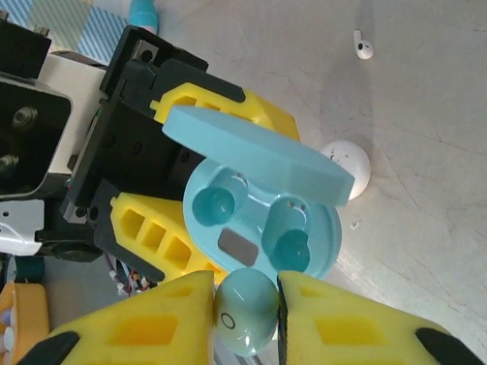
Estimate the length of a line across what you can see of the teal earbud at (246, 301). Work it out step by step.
True size: about 1.9 cm
Edge pixels: (246, 268), (246, 356)
Apparent size = 356 - 268 = 88 px
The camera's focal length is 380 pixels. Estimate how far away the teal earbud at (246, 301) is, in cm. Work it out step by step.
Distance from the camera = focal length * true size / apparent size = 380 * 1.9 / 88 = 8.2 cm
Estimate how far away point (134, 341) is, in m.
0.069
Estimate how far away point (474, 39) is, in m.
0.263
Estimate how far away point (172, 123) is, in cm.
10.6
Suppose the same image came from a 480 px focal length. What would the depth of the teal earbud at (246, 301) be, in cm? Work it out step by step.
Distance from the camera = focal length * true size / apparent size = 480 * 1.9 / 88 = 10.4 cm
